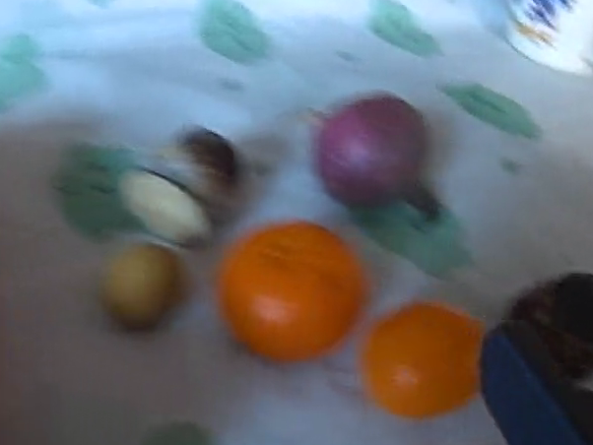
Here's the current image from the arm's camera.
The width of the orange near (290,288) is 4.6 centimeters.
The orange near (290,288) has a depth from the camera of 17.3 centimeters.
